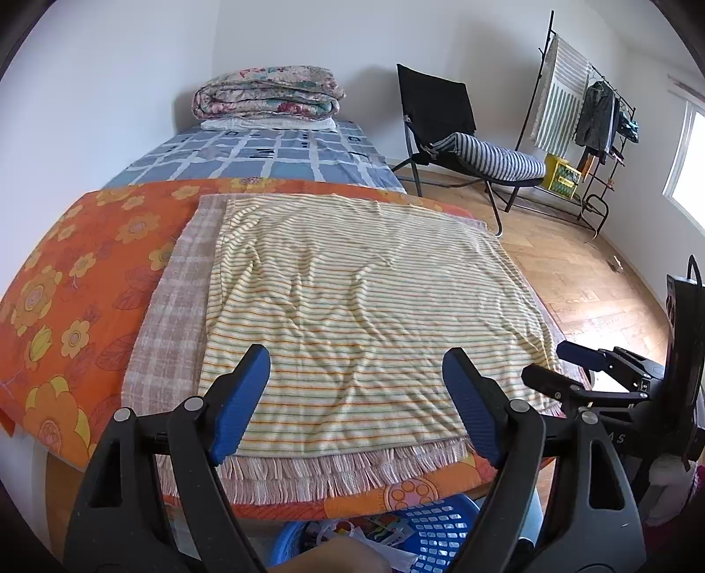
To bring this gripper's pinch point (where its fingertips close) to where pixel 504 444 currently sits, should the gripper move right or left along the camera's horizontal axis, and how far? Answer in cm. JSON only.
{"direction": "right", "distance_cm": 4.5}

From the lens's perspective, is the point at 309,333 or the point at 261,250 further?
the point at 261,250

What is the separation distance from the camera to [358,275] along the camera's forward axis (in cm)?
38.0

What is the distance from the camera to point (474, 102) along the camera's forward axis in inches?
60.70

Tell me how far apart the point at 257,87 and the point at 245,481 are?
4.517ft

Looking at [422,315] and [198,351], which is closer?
[198,351]

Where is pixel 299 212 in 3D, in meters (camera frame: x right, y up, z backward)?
(-0.097, 0.119, -0.475)

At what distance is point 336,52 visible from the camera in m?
1.289

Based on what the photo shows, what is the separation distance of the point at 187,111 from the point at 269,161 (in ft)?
2.915

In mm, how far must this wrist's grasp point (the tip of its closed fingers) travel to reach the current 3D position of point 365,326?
190

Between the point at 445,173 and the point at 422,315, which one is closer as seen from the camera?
the point at 422,315

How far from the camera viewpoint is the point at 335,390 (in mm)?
253

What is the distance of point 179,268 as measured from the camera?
334 millimetres

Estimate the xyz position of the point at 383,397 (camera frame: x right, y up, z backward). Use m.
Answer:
(0.030, -0.120, -0.256)

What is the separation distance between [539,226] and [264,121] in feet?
6.158

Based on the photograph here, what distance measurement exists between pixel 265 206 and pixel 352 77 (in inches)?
59.40

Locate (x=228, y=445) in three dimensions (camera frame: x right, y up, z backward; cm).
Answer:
(-4.0, -5.3, -6.8)

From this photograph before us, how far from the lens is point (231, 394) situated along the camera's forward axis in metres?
0.079

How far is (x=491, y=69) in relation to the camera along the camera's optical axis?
1363 millimetres

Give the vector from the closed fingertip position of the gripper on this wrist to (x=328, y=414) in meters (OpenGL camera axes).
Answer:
(-0.024, -0.094, -0.105)

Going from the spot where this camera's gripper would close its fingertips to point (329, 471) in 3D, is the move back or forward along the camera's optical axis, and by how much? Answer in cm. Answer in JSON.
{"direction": "forward", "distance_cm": 6.6}

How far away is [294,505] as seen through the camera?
16.7 cm

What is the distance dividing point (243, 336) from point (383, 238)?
0.291 metres

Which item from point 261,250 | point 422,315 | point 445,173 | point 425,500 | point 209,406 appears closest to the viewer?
point 209,406

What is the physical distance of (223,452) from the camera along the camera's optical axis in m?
0.063

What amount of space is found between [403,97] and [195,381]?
1647 mm

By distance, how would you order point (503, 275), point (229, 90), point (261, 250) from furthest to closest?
point (229, 90) → point (503, 275) → point (261, 250)
